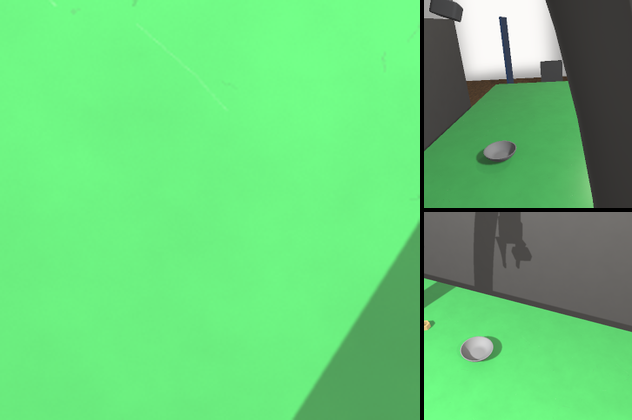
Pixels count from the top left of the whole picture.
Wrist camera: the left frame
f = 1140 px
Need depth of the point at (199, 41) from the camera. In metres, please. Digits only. 0.400
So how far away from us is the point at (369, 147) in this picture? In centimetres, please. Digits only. 41.4
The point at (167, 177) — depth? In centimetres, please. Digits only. 42.3
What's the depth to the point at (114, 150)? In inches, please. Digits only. 16.5
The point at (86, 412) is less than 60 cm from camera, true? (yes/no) Yes
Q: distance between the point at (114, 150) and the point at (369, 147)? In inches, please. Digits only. 3.7
